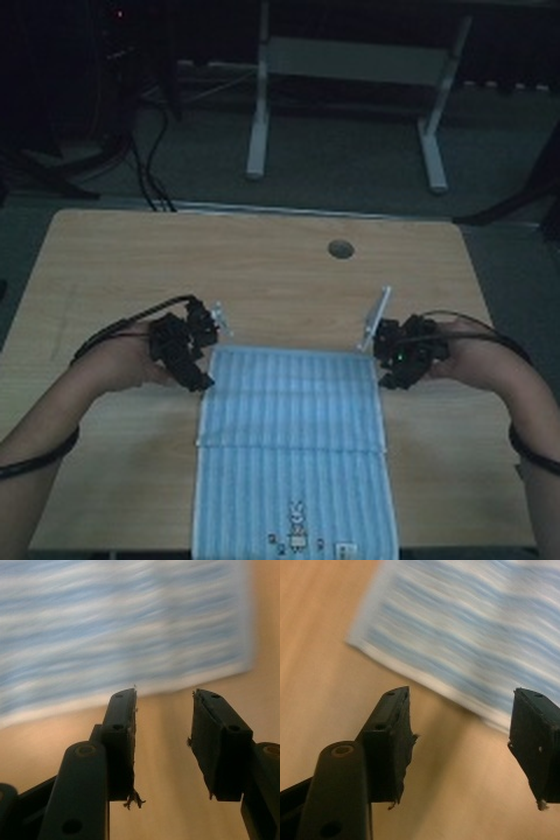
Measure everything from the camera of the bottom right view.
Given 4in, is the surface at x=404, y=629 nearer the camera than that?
No.
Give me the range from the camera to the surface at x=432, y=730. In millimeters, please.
Its depth is about 166mm.
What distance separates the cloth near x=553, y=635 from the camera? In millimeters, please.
Approximately 155mm.
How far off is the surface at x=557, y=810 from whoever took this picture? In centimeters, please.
The surface at x=557, y=810 sits about 15.7cm away.
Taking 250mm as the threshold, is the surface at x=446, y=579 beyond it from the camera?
No.
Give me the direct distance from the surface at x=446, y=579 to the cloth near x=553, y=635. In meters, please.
Close to 0.077m.
